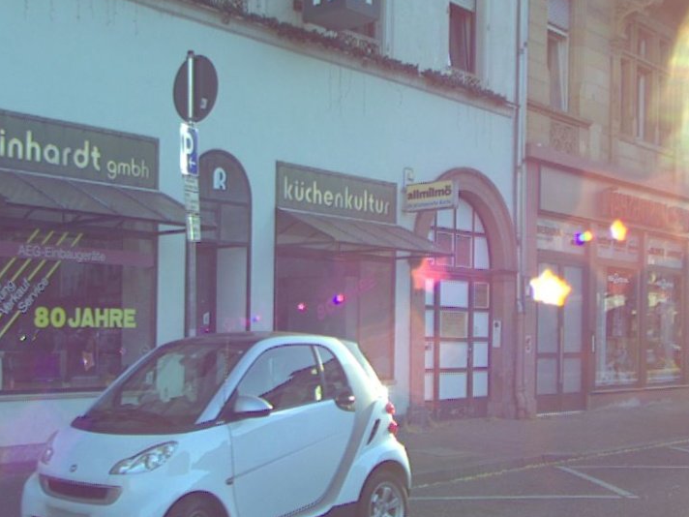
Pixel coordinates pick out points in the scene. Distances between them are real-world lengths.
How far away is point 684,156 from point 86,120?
640 inches

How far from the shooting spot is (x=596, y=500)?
9.38 meters

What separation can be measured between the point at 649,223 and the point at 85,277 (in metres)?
11.9

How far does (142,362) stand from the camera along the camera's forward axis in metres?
6.94

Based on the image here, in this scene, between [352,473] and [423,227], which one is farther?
[423,227]

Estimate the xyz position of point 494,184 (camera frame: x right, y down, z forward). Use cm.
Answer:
(237, -116, 1688)

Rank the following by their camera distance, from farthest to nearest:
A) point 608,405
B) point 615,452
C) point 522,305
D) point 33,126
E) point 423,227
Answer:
1. point 608,405
2. point 522,305
3. point 423,227
4. point 615,452
5. point 33,126

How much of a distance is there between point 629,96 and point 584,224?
3.49 metres

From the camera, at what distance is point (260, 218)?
12421mm

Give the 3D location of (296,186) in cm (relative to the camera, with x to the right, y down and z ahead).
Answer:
(-67, -92, 1302)

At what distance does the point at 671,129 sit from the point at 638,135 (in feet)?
6.55

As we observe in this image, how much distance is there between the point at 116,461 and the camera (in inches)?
224

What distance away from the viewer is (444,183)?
14556mm

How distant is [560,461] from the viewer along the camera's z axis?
1238cm

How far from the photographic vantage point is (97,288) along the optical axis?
17.1m

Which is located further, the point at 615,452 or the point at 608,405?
the point at 608,405

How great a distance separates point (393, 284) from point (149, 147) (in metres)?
5.13

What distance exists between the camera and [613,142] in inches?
808

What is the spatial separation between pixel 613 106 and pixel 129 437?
54.2 feet

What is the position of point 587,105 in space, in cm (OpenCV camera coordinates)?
(445, -274, 1969)

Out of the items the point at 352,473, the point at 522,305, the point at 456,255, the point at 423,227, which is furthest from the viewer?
the point at 522,305

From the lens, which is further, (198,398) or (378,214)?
(378,214)

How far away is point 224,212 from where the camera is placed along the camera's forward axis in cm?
1264
